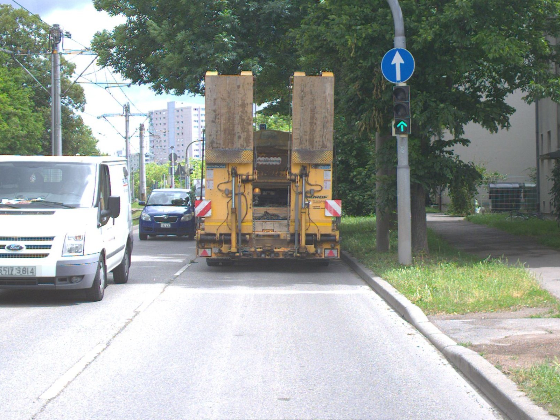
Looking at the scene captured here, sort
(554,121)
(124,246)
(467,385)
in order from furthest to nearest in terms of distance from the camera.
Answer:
(554,121) → (124,246) → (467,385)

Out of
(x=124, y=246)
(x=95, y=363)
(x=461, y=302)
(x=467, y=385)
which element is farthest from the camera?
(x=124, y=246)

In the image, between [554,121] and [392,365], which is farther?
[554,121]

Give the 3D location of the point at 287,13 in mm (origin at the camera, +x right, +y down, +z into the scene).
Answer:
(168, -4493, 27629)

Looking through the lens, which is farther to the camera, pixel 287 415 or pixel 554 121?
pixel 554 121

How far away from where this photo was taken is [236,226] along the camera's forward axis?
67.0ft

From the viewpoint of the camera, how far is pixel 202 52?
27.4 metres

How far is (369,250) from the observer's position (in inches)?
982

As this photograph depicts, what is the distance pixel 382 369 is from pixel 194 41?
1829cm

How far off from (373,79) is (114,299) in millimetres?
7559

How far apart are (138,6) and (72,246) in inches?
626

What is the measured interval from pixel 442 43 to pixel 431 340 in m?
9.65

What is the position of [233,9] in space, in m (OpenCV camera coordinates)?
(-1.04, -4.50, 27.08)

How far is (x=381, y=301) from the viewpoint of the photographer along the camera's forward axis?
16.2 m

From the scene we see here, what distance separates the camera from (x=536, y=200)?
169 ft

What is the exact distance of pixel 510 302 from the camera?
1475cm

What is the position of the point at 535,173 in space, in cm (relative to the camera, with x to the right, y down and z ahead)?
(1225, -174, 5742)

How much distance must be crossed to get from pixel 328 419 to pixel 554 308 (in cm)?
697

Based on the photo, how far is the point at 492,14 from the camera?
65.9 feet

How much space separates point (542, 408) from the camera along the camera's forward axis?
7.74m

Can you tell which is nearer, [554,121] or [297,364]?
[297,364]

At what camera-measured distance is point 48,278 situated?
15.5m

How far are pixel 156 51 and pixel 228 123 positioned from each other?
36.1 ft
